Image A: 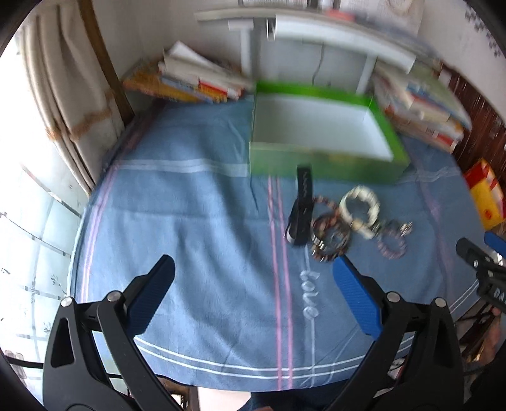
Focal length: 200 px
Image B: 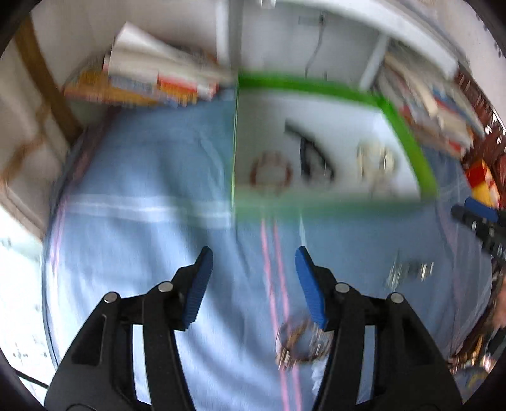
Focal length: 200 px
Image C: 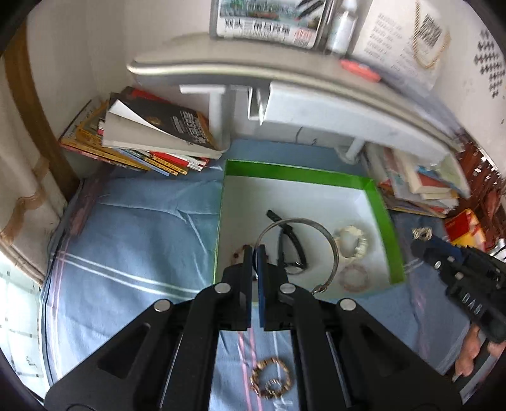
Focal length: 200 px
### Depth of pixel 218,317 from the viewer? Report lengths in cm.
Roughly 6.6 cm.

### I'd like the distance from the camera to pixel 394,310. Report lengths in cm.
Around 24.2 cm.

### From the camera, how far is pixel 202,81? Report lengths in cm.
11.5 cm.

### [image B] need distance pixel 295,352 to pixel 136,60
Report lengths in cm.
My estimate is 41.4 cm.

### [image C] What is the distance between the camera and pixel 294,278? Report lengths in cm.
Looks like 26.9 cm.

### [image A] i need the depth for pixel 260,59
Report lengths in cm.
It's 46.2 cm away.

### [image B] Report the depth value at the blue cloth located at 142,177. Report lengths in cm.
23.9 cm, roughly.

